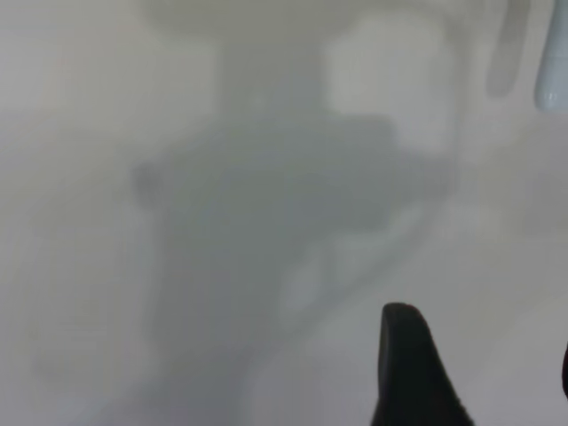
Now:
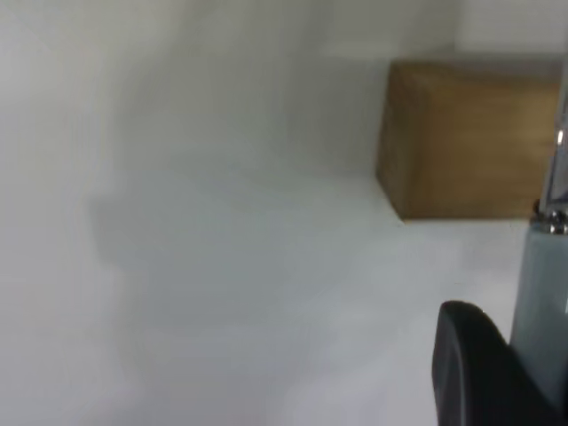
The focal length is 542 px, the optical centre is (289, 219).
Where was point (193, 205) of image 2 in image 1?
[288, 114]
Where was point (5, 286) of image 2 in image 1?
[132, 165]
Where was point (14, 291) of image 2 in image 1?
[138, 170]
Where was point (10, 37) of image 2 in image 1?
out of view
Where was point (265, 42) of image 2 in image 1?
out of view
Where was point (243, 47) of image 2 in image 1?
out of view
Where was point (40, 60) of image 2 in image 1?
out of view
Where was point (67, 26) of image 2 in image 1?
out of view
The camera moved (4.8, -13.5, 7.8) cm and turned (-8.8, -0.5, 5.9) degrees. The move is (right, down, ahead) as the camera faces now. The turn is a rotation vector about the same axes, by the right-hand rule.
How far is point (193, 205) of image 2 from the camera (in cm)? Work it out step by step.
Match in image 1: (288, 114)
Lens distortion: small
Without the rotation = (288, 114) rotated by (8.8, 0.5, -5.9) degrees = (277, 25)
Parallax in y = 25 - 205 = -180 px
Pixels from centre = 25 - 219 = -194 px
Depth = (focal length · move down - pixels from centre · move ahead) / parallax = (542 · (-13.5) - (-194) · 7.8) / (-180) = (-7317 - (-1513.2)) / (-180) = -5803.8 / (-180) = 32.2 cm
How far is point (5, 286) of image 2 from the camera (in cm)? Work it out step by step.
Match in image 1: (132, 165)
Lens distortion: small
Without the rotation = (132, 165) rotated by (8.8, 0.5, -5.9) degrees = (124, 96)
Parallax in y = 96 - 286 = -190 px
Pixels from centre = 96 - 219 = -123 px
Depth = (focal length · move down - pixels from centre · move ahead) / parallax = (542 · (-13.5) - (-123) · 7.8) / (-190) = (-7317 - (-959.4)) / (-190) = -6357.6 / (-190) = 33.5 cm
